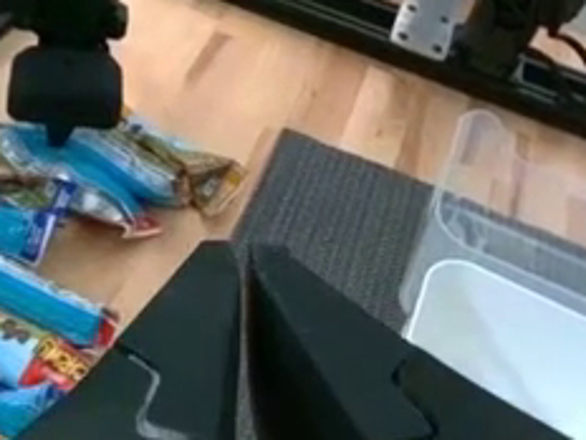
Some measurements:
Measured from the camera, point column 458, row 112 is 0.70 m away.
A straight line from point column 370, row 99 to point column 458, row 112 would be 0.08 m long.
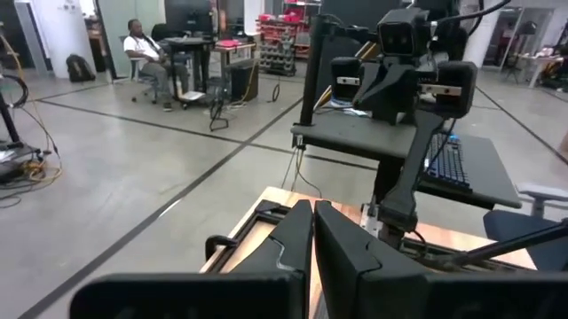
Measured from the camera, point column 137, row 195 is 2.27 m away.
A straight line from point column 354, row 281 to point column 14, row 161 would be 3.37 m long.
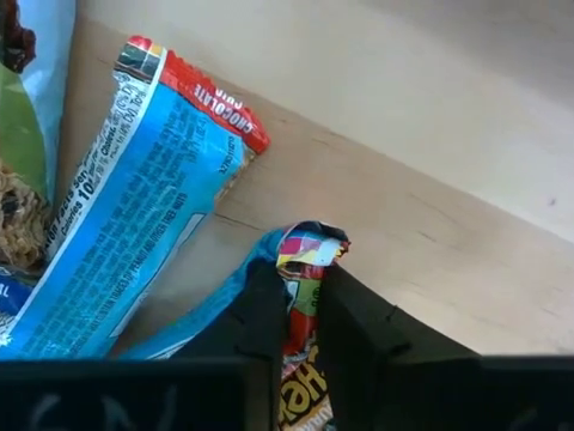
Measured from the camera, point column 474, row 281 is 0.12 m away.
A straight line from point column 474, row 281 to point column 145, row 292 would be 0.10 m long.
